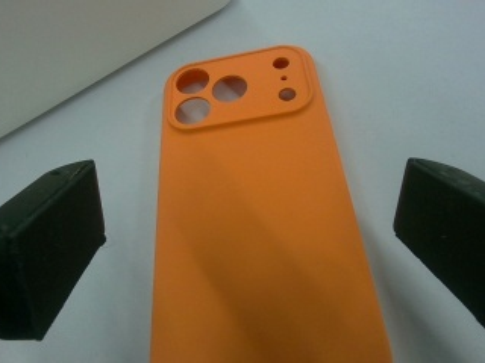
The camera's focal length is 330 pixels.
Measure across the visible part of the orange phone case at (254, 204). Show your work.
Real span ≈ 7.4 cm
Endpoints: (159, 204), (350, 204)
Apparent span = 350 - 159 = 191 px
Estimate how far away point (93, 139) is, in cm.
17.6
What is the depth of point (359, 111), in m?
0.153
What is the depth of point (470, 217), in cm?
7.0
